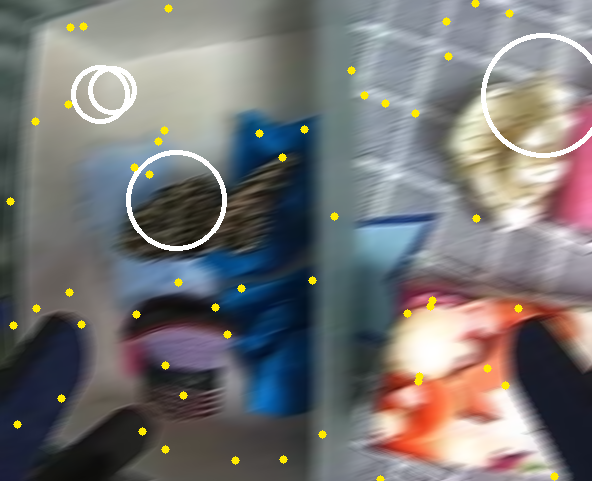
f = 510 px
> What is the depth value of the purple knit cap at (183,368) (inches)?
11.2
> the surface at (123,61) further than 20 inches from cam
no
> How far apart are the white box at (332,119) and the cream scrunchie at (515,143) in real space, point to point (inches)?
4.0
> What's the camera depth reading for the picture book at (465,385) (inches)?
9.1
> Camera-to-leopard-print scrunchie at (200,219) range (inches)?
10.9
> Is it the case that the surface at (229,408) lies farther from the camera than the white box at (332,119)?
yes
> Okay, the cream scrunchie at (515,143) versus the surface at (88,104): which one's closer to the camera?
cream scrunchie at (515,143)
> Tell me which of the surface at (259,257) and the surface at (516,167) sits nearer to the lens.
surface at (516,167)
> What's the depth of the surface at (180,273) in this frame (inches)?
12.9
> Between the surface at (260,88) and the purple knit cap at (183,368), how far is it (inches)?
7.4
